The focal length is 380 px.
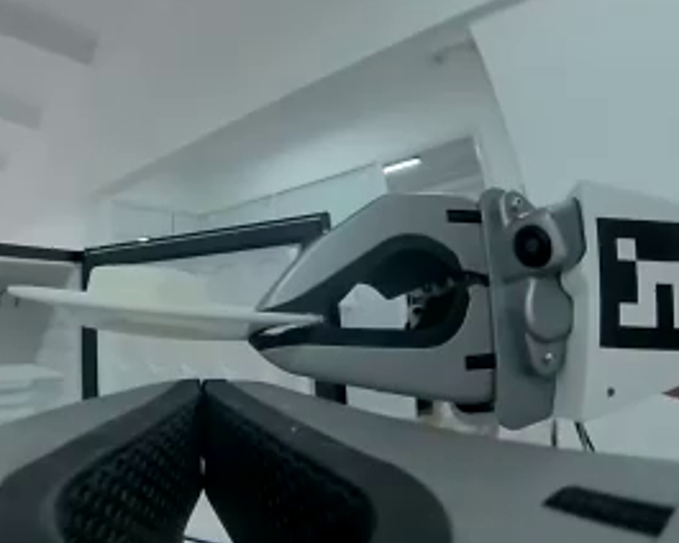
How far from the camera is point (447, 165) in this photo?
3789 millimetres

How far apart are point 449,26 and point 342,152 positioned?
200.4 cm

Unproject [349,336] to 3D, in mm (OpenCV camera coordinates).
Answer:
(5, 27, 165)

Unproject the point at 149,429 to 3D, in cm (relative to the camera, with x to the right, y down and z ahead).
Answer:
(-4.2, 3.9, 8.3)

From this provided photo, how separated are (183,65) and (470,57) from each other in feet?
8.11

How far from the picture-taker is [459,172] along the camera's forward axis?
376.6 centimetres

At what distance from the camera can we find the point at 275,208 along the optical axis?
4.29 meters

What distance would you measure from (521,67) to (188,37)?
2.30 meters

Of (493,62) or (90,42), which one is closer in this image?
(493,62)

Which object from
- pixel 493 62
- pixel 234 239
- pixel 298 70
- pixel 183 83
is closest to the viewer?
pixel 234 239

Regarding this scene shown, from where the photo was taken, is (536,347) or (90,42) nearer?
(536,347)

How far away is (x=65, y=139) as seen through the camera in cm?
331.6

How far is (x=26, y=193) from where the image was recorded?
12.141 ft

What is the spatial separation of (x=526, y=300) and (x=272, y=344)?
0.349 feet

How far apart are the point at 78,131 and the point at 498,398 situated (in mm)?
4330

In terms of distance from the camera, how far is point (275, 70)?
7.171 ft

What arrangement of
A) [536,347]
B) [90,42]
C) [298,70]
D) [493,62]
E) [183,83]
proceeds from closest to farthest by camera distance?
[536,347] → [493,62] → [298,70] → [183,83] → [90,42]

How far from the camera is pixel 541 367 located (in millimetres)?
168

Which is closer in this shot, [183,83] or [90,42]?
[183,83]

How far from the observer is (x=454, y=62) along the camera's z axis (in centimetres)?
314.1

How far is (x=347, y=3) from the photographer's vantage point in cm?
190.5

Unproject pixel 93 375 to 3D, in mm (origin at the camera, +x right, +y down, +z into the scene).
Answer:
(-408, 200, 581)

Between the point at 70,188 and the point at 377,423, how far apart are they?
4362mm
